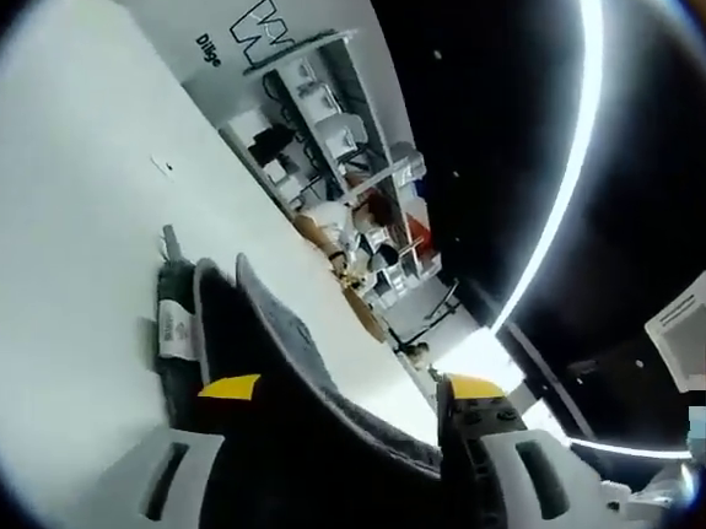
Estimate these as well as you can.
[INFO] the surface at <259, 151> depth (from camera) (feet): 6.9
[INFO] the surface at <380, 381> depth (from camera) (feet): 2.1
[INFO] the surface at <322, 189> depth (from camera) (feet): 9.9
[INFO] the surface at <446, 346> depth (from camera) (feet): 18.3
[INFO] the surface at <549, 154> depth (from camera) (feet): 6.0
